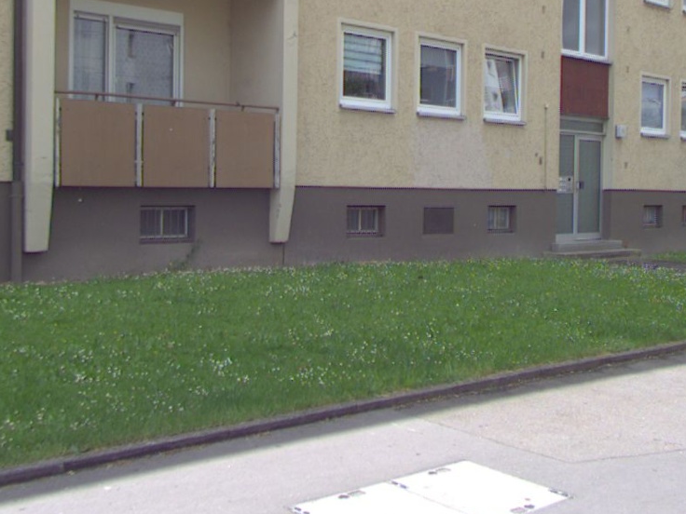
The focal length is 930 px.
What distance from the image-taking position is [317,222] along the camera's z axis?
13717 millimetres

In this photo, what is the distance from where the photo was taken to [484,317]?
8.81m

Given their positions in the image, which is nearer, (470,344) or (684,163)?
(470,344)

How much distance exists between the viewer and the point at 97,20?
1231cm

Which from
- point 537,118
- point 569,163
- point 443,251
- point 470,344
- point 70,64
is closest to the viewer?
point 470,344

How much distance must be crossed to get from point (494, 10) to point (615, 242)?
18.3ft

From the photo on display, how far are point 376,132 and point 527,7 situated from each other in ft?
14.9

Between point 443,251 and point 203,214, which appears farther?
point 443,251

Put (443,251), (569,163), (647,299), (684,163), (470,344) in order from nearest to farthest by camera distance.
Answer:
(470,344) < (647,299) < (443,251) < (569,163) < (684,163)

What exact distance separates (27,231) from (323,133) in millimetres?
4894

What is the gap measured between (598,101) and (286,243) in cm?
869

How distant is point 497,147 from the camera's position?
16.6 m

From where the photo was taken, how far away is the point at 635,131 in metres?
19.8

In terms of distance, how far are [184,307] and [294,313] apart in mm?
991

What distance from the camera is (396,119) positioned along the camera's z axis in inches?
582

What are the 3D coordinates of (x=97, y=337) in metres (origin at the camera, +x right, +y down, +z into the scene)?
(-1.80, 0.57, 6.69)

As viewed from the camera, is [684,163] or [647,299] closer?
[647,299]

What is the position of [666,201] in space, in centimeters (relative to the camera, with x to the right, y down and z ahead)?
(708, -121, 2098)

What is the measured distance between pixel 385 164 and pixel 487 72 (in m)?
3.02

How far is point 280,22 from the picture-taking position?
12810 millimetres

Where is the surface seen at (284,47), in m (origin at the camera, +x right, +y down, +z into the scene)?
(-0.83, -2.82, 12.76)

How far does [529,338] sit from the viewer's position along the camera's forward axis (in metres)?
8.11

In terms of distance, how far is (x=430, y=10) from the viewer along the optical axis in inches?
597
